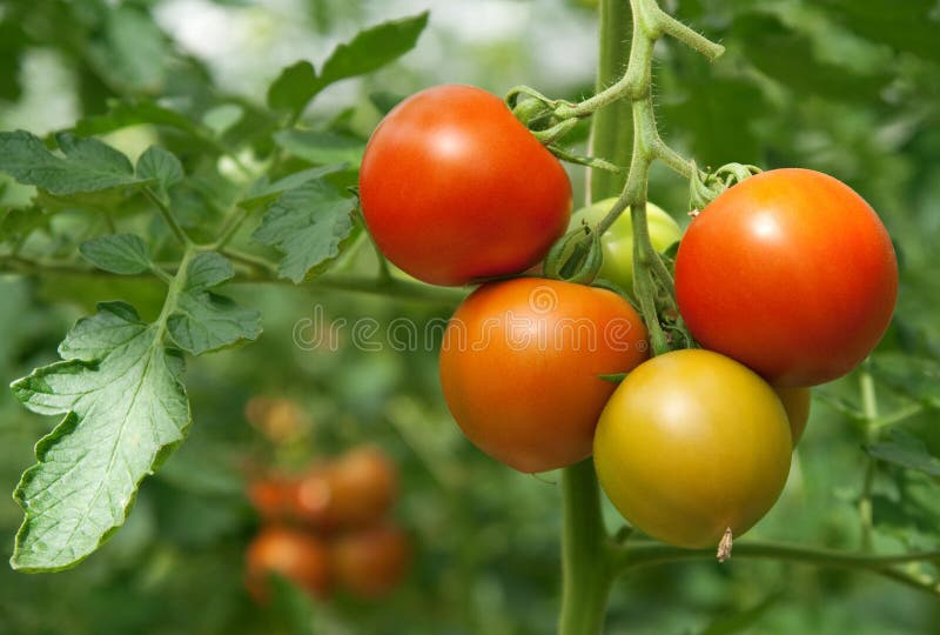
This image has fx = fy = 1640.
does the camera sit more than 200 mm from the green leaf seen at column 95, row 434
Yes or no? Yes.
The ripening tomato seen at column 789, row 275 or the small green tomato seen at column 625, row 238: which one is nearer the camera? The ripening tomato.
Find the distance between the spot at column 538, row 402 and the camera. 494 mm.
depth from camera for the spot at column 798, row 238 472 mm.
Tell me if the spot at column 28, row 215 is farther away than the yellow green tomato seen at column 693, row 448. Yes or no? Yes.
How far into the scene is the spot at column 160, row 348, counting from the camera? 499 mm.
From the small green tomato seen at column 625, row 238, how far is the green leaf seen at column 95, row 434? 188 mm.
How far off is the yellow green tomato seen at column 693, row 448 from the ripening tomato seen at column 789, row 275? 57 mm.
